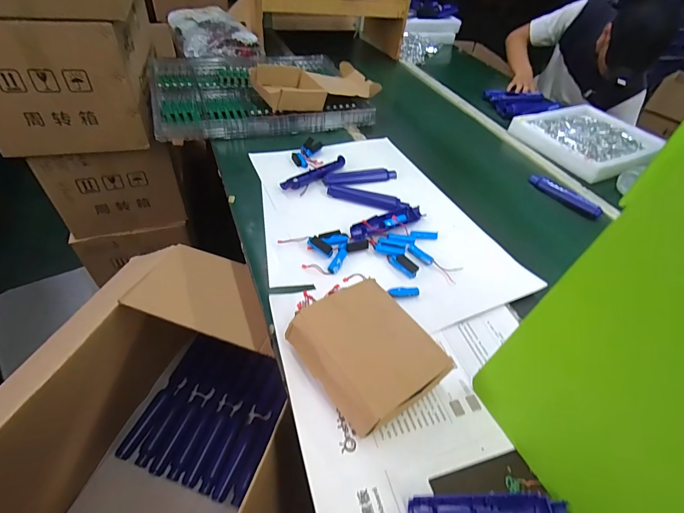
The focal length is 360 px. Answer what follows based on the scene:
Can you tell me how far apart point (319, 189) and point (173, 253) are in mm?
323

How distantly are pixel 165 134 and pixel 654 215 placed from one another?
83.1cm

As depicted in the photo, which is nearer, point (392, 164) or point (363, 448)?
point (363, 448)

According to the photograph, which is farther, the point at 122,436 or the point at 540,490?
the point at 122,436

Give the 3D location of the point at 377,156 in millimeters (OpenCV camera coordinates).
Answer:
(84, -235, 848)

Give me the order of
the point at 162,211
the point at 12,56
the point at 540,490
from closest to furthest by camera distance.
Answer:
the point at 540,490
the point at 12,56
the point at 162,211

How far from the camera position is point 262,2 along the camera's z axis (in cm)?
107.0

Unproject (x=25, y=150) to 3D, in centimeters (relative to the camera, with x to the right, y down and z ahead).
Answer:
(-76.4, -25.7, 86.9)

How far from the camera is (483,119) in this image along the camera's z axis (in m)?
1.07

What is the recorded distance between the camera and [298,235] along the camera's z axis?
646mm

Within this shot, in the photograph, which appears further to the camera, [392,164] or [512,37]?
[512,37]

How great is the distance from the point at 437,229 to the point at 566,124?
636 mm

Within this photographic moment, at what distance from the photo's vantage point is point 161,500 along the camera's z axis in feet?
2.26

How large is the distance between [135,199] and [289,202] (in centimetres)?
66.7

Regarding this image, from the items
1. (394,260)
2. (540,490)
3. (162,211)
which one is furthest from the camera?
(162,211)

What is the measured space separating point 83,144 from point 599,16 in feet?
5.27

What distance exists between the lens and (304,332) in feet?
1.50

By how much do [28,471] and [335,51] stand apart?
167.5 centimetres

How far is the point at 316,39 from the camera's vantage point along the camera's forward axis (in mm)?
1548

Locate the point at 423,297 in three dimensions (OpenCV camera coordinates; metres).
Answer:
(0.131, 0.066, 0.577)

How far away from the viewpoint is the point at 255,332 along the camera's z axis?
2.082 feet

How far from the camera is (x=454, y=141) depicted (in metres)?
0.97

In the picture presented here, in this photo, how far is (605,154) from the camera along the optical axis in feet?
3.01
